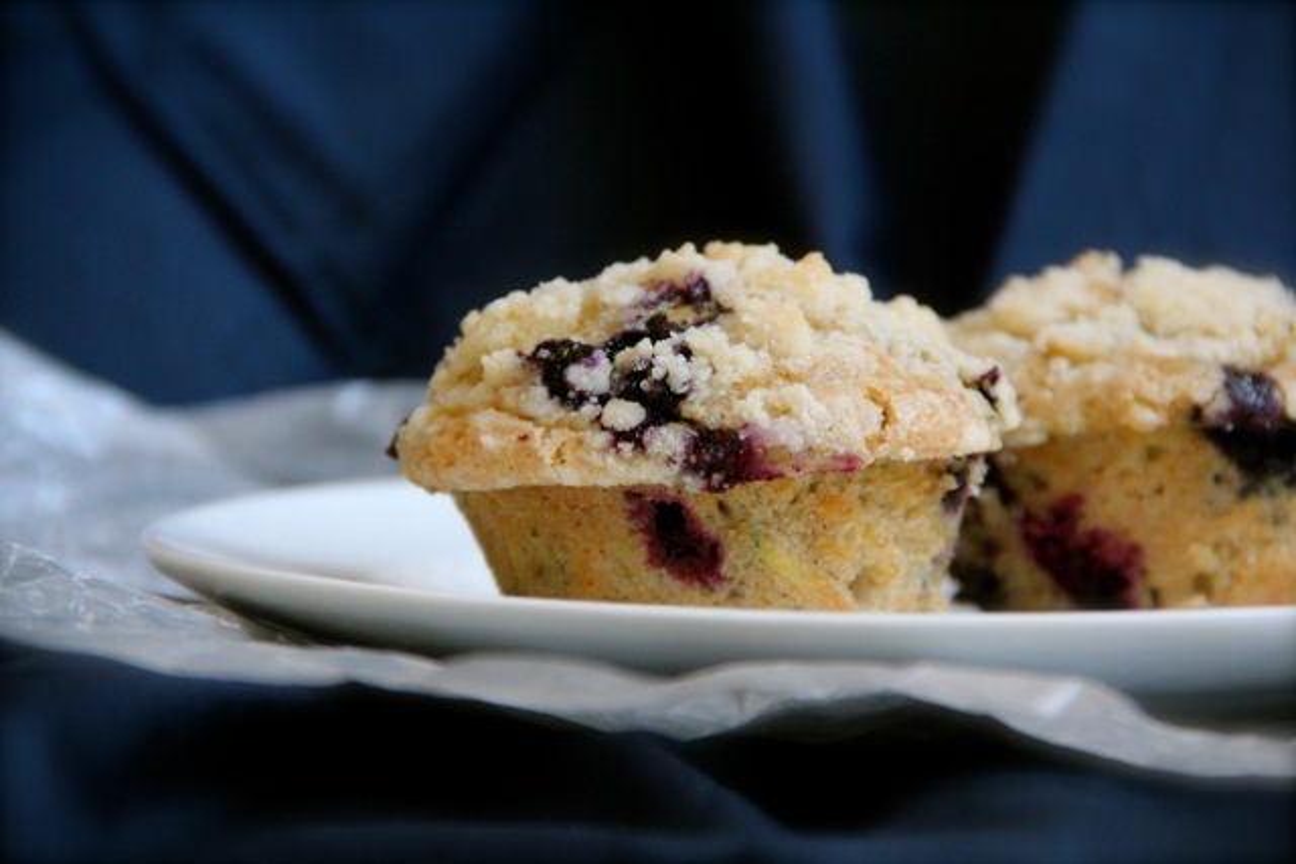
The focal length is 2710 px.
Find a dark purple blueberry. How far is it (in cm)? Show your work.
Position in the image: (1084, 557)
Edge pixels: (1027, 512), (1141, 603)
Size in pixels = √((1141 - 1027)² + (603 - 512)²) = 146 px
Physical size ≈ 2.1 cm
Distance from the camera = focal length · physical size / size in pixels = 2710 · 2.1 / 146 = 39.0 cm
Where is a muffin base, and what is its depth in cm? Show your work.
Position in the image: (734, 541)
Edge pixels: (482, 545), (956, 533)
Size in pixels = √((956 - 482)² + (545 - 533)²) = 474 px
Physical size ≈ 6.2 cm
Distance from the camera = focal length · physical size / size in pixels = 2710 · 6.2 / 474 = 35.4 cm
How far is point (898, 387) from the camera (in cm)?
35.0
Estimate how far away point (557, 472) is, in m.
0.342
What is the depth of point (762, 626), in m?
0.309
